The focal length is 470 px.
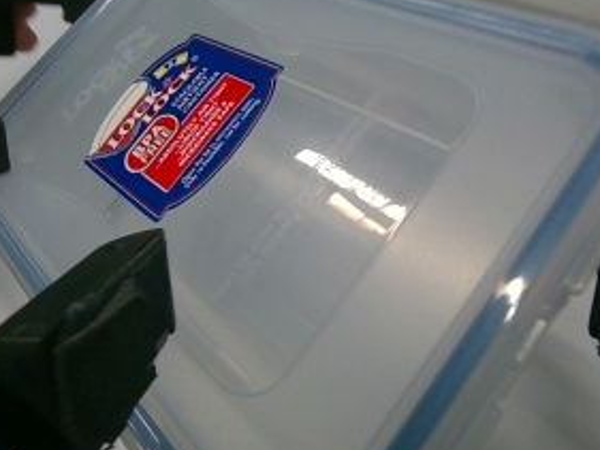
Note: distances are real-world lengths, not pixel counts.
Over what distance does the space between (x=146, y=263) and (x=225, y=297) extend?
0.104 metres

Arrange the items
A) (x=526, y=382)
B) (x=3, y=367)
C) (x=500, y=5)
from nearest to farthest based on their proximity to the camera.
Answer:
1. (x=3, y=367)
2. (x=526, y=382)
3. (x=500, y=5)

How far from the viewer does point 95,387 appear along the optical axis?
0.068 meters

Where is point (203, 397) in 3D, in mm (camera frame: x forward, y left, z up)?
(173, 35, -63)

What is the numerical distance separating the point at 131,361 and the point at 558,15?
172 mm

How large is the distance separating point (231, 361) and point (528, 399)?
10.2cm

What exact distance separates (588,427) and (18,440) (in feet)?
0.423

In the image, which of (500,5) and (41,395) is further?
(500,5)

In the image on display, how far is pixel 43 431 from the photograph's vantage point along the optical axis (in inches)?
2.57

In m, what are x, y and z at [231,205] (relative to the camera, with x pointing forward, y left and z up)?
(0.199, 0.028, 0.008)

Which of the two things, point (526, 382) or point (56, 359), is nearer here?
point (56, 359)

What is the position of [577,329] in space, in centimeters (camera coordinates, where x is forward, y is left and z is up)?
(12.4, -7.8, -3.0)

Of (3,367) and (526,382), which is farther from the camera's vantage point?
(526,382)

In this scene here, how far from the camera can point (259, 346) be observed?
17.2 centimetres

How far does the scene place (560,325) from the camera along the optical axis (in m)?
0.120

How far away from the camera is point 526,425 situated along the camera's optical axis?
125 mm

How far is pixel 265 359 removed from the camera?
16.9 centimetres

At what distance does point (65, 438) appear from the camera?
6.6 cm

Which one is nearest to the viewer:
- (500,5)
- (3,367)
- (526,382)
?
(3,367)

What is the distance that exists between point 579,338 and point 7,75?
0.387 metres

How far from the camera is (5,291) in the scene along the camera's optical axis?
24.6 cm

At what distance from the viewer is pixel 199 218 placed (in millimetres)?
203
